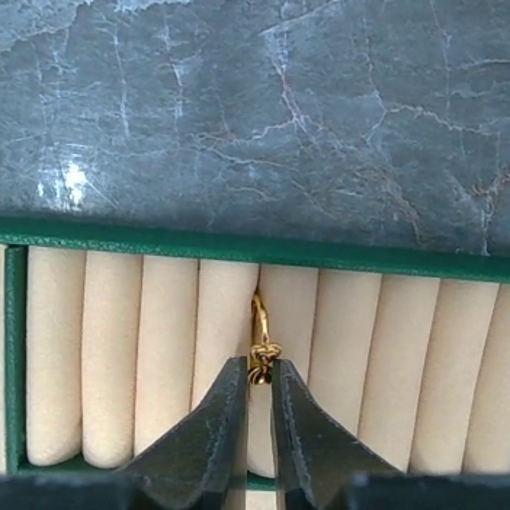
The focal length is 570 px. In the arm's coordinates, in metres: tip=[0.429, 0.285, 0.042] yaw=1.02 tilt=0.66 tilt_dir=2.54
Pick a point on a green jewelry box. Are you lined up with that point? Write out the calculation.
Green jewelry box: at (13, 231)
Where the gripper would land if lowered vertically: (260, 366)
Gap right in the image: about -0.062 m
Gap up in the image: about 0.037 m
Image right, in the arm's axes = (cos(yaw), sin(yaw)) = (cos(1.02), sin(1.02)) = (0.523, 0.852)
Image up, in the arm's axes = (-sin(yaw), cos(yaw)) = (-0.852, 0.523)
Move = gap right * image right + gap up * image up = -0.062 * (0.523, 0.852) + 0.037 * (-0.852, 0.523) = (-0.064, -0.033) m
Target = tip + move = (0.429, 0.285) + (-0.064, -0.033) = (0.365, 0.252) m
Length of the move = sqrt((-0.064)^2 + (-0.033)^2) = 0.072 m
Lined up (within 0.02 m)? 0.072 >= 0.02, so no
